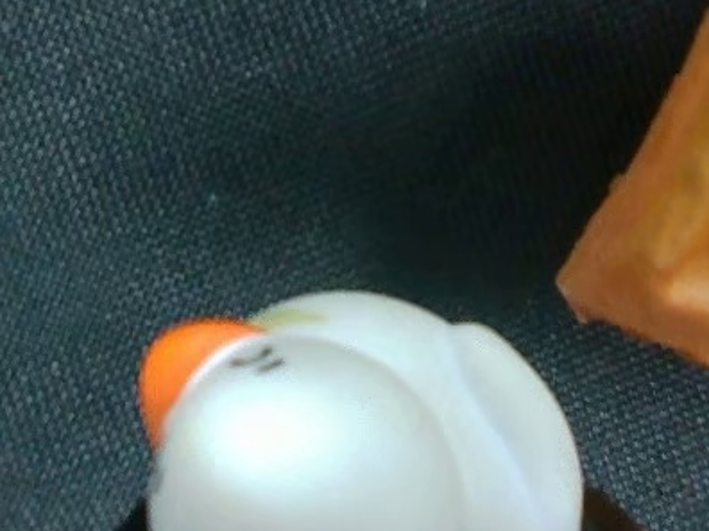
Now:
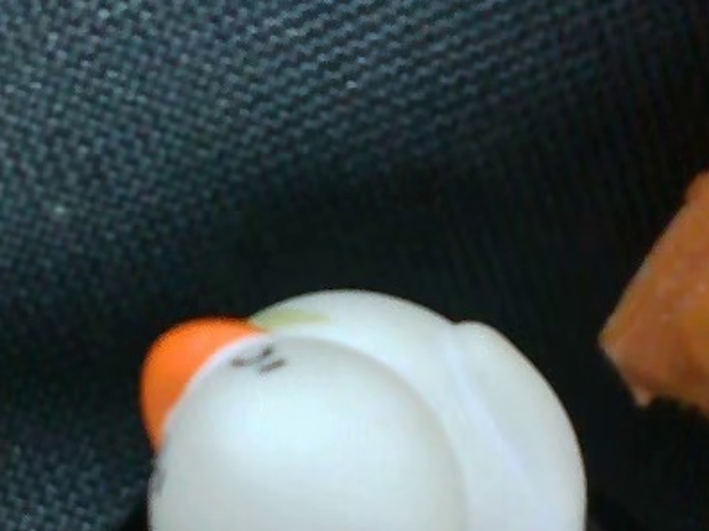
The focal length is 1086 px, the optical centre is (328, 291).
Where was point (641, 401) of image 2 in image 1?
[581, 322]
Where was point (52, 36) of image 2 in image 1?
[209, 86]
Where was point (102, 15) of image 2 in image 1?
[242, 73]
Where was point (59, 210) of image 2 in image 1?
[207, 197]
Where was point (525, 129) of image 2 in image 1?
[512, 152]
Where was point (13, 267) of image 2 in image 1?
[175, 234]
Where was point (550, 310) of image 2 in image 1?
[528, 273]
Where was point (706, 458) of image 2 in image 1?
[635, 380]
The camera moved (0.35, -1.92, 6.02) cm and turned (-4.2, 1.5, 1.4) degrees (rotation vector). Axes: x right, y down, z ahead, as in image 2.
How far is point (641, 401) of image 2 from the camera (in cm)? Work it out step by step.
Match in image 1: (581, 322)
Lens distortion: small
Corrected for the turn = (581, 322) rotated by (4.2, -1.5, -1.4) degrees = (551, 237)
Shift in y = 237 − 401 = -164 px
Pixels from centre = 237 − 291 = -54 px
Depth = (focal length × move down − pixels from centre × move ahead) ÷ shift = (1086 × (-1.92) − (-54) × 6.02) ÷ (-164) = (-2085.12 − (-325.08)) ÷ (-164) = -1760.04 ÷ (-164) = 10.7 cm
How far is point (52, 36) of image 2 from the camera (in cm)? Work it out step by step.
Match in image 1: (209, 86)
Lens distortion: small
Corrected for the turn = (209, 86) rotated by (4.2, -1.5, -1.4) degrees = (172, 5)
Shift in x = 172 − 52 = 120 px
Pixels from centre = 172 − 328 = -156 px
Depth = (focal length × move right − pixels from centre × move ahead) ÷ shift = (1086 × 0.35 − (-156) × 6.02) ÷ 120 = (380.1 − (-939.12)) ÷ 120 = 1319.22 ÷ 120 = 11.0 cm
